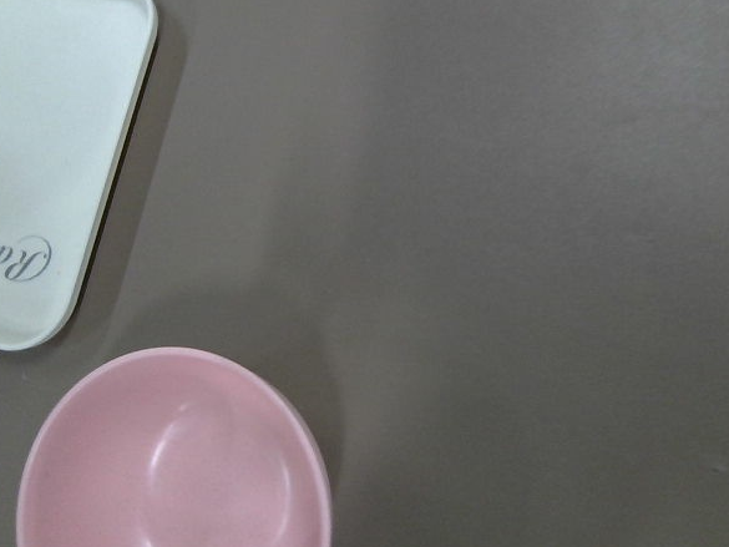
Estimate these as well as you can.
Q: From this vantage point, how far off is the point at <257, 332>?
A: 290 mm.
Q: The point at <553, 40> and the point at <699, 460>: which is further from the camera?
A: The point at <553, 40>.
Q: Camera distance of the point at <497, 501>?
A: 257 mm.
